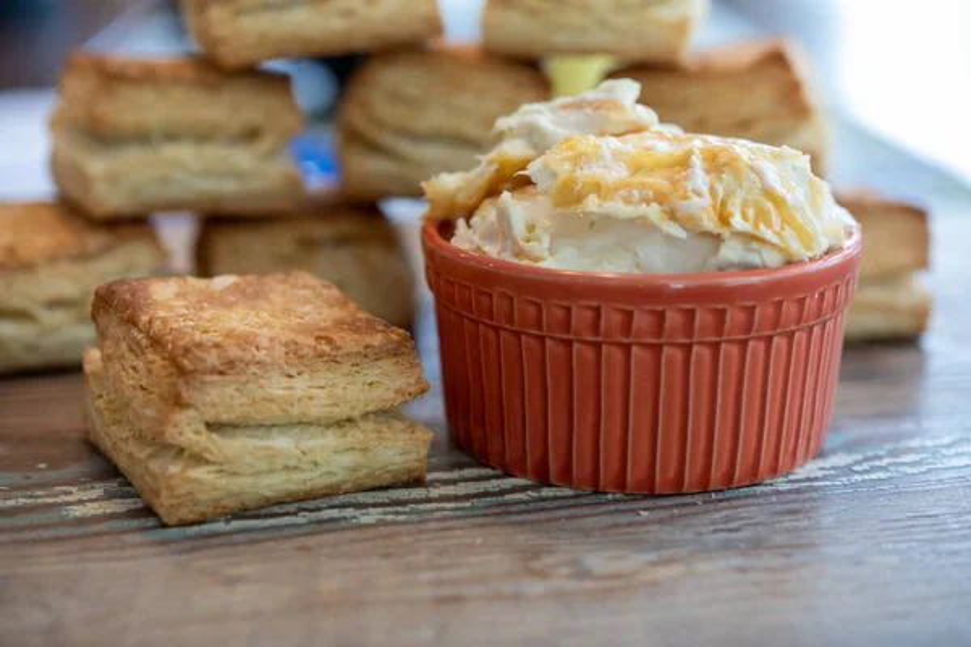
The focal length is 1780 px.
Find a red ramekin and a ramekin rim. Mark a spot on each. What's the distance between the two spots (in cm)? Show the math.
Red ramekin: pixel (640, 367), depth ~ 36.5 cm
Ramekin rim: pixel (638, 277), depth ~ 35.5 cm
Difference across the image ~ 1.8 cm
Depth difference = 36.5 - 35.5 = 1.0 cm
Distance = sqrt(difference across the image**2 + depth difference**2) = sqrt(1.8**2 + 1.0**2) = 2.1 cm
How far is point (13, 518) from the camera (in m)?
0.366
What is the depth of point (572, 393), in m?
0.371
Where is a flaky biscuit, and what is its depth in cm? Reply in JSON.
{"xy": [253, 458], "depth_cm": 35.9}
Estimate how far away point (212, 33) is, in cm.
45.0
